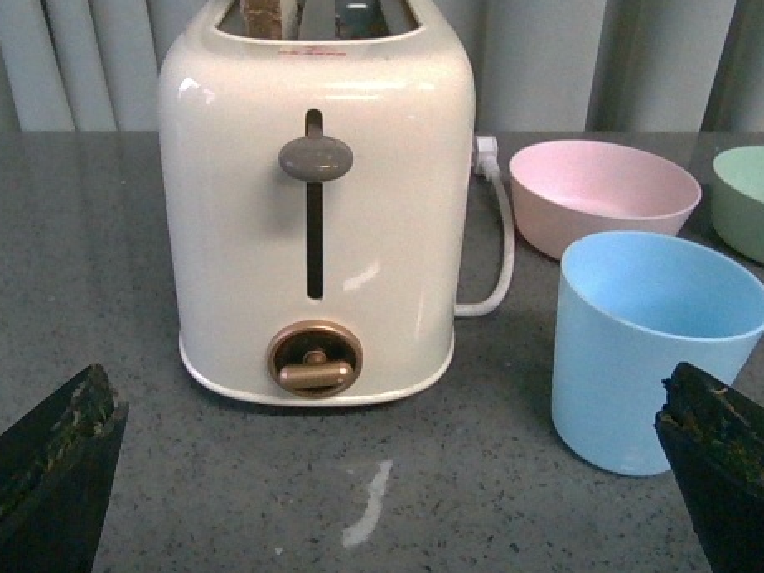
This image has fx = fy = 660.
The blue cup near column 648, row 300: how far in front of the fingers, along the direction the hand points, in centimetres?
The blue cup near column 648, row 300 is 16.4 cm ahead.
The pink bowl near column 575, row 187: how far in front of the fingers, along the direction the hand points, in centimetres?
The pink bowl near column 575, row 187 is 35.9 cm ahead.
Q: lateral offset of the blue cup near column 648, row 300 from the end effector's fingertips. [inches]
It's 5.5 in right.
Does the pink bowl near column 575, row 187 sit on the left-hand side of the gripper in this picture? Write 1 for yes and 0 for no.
0
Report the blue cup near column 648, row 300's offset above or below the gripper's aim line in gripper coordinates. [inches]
You'd move 4.1 in down.
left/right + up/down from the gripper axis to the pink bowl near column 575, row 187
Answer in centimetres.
Go 18.0 cm right and 14.3 cm down.
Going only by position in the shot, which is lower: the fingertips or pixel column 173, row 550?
In the shot, pixel column 173, row 550 appears lower than the fingertips.
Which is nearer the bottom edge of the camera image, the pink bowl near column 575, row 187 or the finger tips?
The finger tips are closer to the bottom edge than the pink bowl near column 575, row 187.
